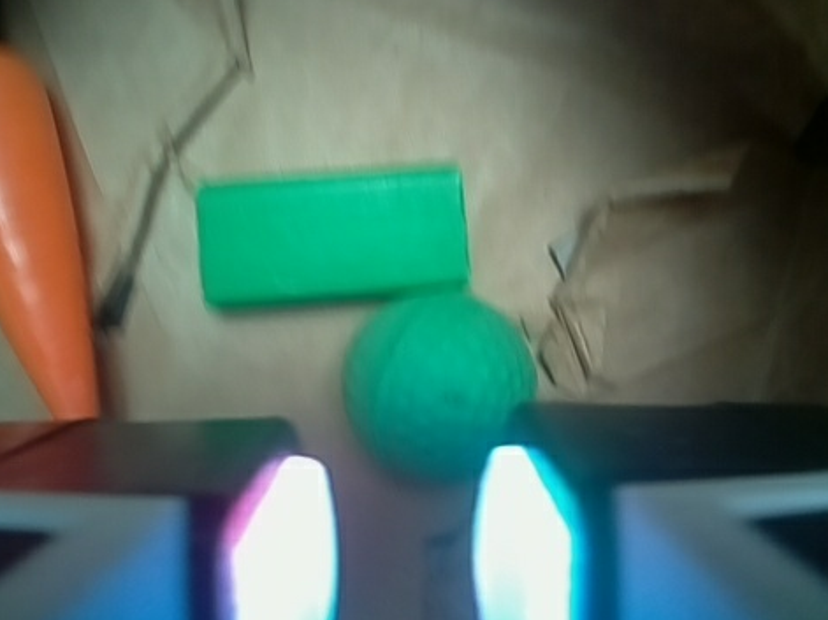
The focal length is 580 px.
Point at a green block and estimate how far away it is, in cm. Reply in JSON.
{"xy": [333, 234], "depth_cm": 13.2}
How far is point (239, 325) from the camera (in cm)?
14.3
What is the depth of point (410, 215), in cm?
13.2
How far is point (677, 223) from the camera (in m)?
0.144
